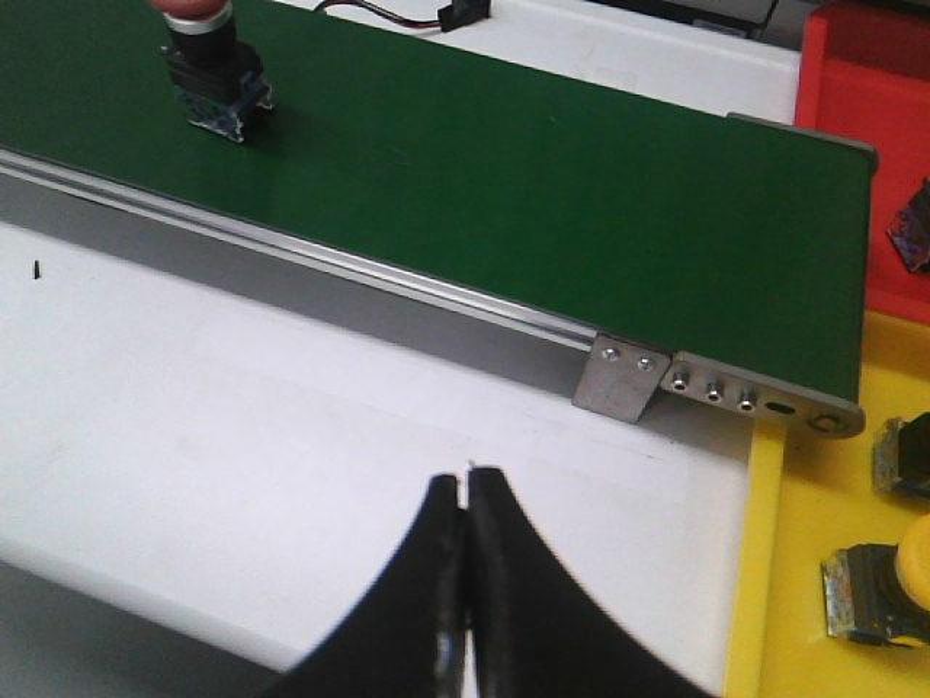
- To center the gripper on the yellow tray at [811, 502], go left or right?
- Right.
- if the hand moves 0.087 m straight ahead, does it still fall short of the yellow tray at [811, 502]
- Yes.
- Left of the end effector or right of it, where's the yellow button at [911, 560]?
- Right.
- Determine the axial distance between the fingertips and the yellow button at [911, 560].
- 4.5 in.
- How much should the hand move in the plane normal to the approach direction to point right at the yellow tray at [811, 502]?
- Right 6.4 in; down 4.9 in.
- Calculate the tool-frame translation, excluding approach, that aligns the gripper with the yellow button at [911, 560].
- Right 6.2 in; down 3.7 in.
